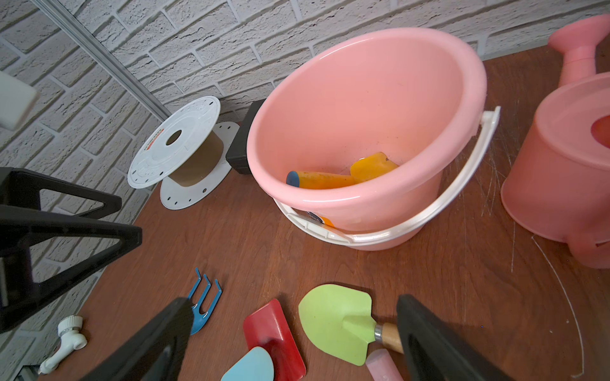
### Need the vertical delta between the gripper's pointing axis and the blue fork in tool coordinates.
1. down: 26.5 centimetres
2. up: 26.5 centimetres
1

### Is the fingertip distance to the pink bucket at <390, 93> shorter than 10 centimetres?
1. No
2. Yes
1

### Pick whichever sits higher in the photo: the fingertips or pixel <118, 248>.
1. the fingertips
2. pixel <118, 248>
2

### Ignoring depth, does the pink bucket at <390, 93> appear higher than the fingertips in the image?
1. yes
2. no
1

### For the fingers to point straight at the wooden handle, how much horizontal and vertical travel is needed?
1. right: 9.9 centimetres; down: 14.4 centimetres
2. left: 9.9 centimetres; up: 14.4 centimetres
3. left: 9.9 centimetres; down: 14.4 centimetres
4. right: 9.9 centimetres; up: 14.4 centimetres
1

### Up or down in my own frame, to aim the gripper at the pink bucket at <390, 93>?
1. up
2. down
1

